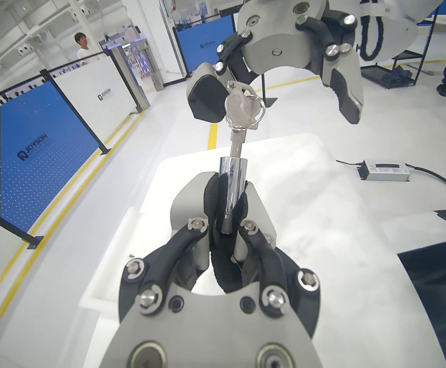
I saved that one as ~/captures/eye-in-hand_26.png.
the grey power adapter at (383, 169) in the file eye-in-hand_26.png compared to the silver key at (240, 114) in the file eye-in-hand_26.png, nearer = the silver key
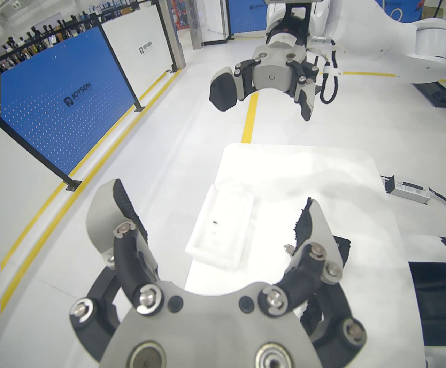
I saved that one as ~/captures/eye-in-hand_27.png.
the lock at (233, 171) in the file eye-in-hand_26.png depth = 10.8 centimeters
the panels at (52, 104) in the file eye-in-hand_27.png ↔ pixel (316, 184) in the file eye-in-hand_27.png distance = 225.7 centimeters
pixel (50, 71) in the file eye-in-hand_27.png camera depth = 141.6 centimeters
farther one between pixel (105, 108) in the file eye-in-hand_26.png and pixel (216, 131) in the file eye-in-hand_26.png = pixel (105, 108) in the file eye-in-hand_26.png
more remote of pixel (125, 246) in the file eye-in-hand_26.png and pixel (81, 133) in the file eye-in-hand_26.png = pixel (81, 133) in the file eye-in-hand_26.png
